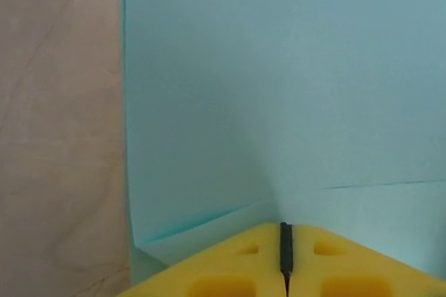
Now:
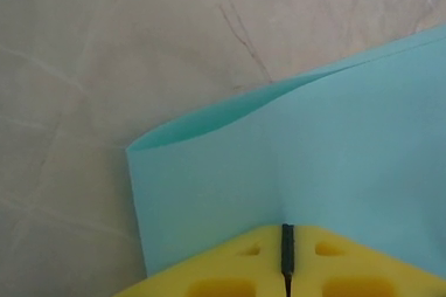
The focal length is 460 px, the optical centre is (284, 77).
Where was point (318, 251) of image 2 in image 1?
on the gripper
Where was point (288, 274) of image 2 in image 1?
on the gripper
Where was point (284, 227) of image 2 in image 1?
on the gripper
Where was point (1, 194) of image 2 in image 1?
out of view
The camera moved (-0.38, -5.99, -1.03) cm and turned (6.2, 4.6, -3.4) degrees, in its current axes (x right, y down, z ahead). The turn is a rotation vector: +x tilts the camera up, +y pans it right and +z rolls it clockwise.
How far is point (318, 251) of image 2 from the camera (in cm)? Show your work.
Same point in image 1: it moves with the camera, so can't triangulate
Estimated depth ≈ 8.0 cm
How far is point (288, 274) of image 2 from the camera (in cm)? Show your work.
Same point in image 1: it moves with the camera, so can't triangulate
Estimated depth ≈ 7.0 cm
